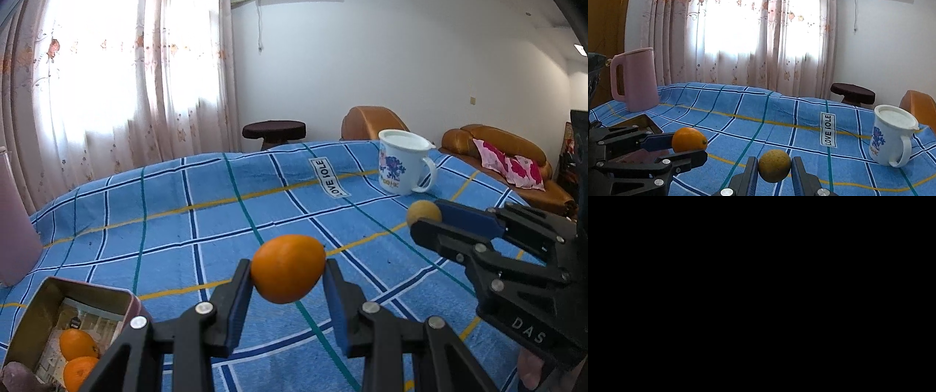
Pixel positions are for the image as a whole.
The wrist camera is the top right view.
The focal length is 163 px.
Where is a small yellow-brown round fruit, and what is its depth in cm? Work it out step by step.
Pixel: (774, 165)
Edges: (774, 149), (774, 183)
Apparent size = 183 - 149 = 34 px
Physical size ≈ 2.6 cm
Distance from the camera = focal length * physical size / apparent size = 163 * 2.6 / 34 = 12.5 cm
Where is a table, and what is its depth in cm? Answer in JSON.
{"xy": [850, 166], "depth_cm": 25.6}
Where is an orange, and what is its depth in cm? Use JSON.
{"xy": [689, 139], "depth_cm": 14.4}
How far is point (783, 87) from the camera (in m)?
1.747
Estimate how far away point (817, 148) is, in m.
0.304
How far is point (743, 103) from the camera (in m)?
0.424
